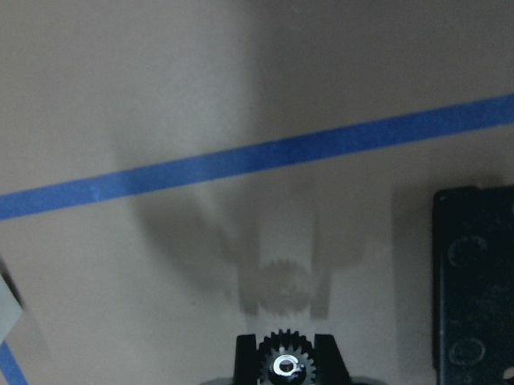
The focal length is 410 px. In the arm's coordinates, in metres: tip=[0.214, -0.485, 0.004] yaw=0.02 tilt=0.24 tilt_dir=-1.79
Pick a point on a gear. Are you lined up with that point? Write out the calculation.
Gear: pixel (287, 366)
Spot straight below the gripper: (284, 360)
Offset right in the image ≈ 0.001 m
Offset up in the image ≈ 0.005 m
Image right, in the arm's axes = (cos(yaw), sin(yaw)) = (cos(0.02), sin(0.02)) = (1.000, 0.020)
Image up, in the arm's axes = (-sin(yaw), cos(yaw)) = (-0.020, 1.000)
Move = offset right × image right + offset up × image up = 0.001 × (1.000, 0.020) + 0.005 × (-0.020, 1.000) = (0.001, 0.005) m
Goal = tip + move = (0.214, -0.485) + (0.001, 0.005) = (0.215, -0.480) m
Distance to move = √(0.001² + 0.005²) = 0.005 m
Lined up (within 0.02 m)? 0.005 < 0.02, so yes
